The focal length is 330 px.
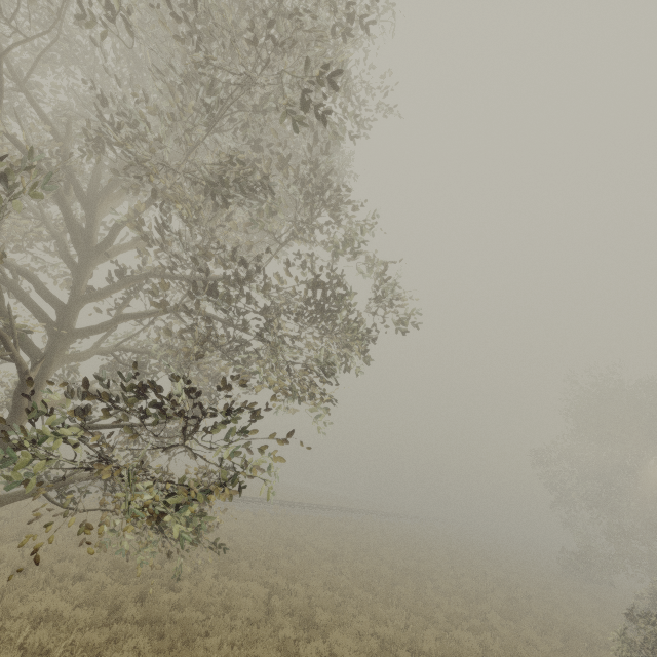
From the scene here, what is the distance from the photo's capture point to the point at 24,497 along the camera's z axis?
7.10m

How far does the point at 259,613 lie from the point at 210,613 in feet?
4.74

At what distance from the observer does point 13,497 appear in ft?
22.9

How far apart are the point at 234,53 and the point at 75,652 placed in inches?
494

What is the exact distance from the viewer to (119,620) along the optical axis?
881 centimetres

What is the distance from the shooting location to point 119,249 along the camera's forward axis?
28.9ft

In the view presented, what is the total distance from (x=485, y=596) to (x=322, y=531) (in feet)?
38.7

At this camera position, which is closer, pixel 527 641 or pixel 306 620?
pixel 306 620

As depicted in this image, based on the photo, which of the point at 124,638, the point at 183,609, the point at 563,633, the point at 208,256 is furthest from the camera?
the point at 563,633

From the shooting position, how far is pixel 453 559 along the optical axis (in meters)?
25.7

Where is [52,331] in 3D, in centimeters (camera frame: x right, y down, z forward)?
(-663, 6, 790)

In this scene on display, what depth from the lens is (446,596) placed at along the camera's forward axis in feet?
56.7

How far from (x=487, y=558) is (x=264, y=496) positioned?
22478 mm

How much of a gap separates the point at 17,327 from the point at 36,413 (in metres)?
3.68

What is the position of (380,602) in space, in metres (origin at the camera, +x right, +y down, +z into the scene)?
(2.21, 11.66, 14.00)

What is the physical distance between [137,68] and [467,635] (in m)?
21.8

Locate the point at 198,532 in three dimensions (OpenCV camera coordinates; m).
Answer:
(-3.34, 5.24, 8.45)

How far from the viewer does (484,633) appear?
12508 millimetres

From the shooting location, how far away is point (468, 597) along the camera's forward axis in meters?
17.3

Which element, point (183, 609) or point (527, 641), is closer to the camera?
point (183, 609)

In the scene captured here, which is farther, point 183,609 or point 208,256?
point 183,609

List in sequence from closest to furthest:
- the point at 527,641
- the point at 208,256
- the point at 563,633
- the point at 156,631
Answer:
the point at 208,256, the point at 156,631, the point at 527,641, the point at 563,633

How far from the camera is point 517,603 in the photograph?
17.9m
